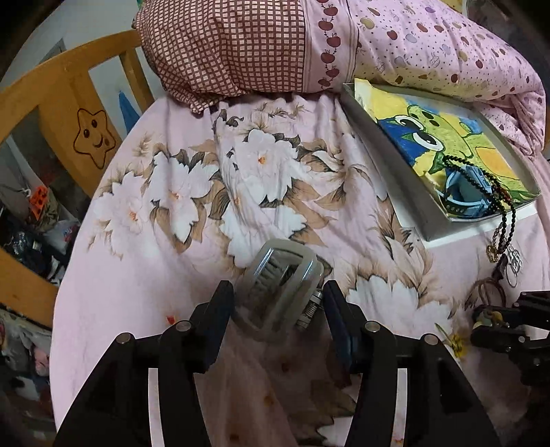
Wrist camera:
1. What is the depth value of the surface at [208, 228]? A rough figure will do.
~16 cm
2. What is the depth value of the surface at [302, 155]? A rough figure will do.
~22 cm
3. What is the depth value of the surface at [407, 322]? A rough figure will do.
~12 cm
4. What is the depth value of the surface at [418, 193]? A rough figure will do.
~15 cm
5. What is the depth value of the surface at [271, 209]? A rough figure will do.
~17 cm
6. What is the depth value of the surface at [325, 246]? A rough figure will do.
~15 cm
7. camera to the surface at [415, 351] distance pls
A rough figure will do.
~6 cm
8. Straight-line distance, the surface at [415, 351] to the surface at [418, 193]? A rough figure will do.
~14 cm
